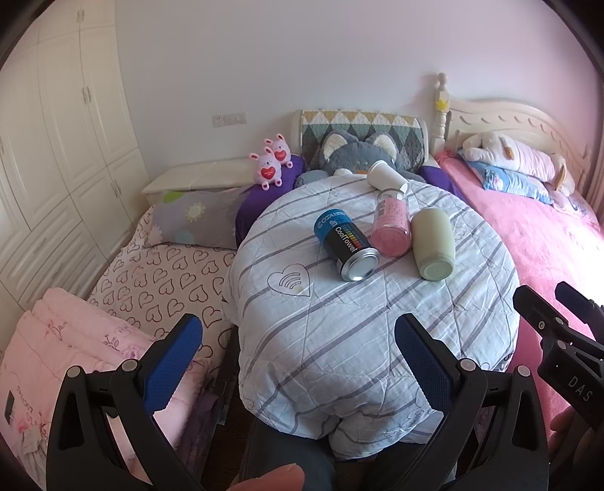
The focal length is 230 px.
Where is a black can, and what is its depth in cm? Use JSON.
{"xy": [344, 243], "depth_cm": 32.3}
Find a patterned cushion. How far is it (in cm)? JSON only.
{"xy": [407, 130], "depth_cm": 100.2}
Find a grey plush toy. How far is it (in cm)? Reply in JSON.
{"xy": [342, 150], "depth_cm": 101.3}
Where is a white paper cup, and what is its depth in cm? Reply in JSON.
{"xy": [382, 176], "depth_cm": 49.8}
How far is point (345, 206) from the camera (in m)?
0.495
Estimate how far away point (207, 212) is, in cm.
107.5
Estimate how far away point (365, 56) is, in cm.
90.6
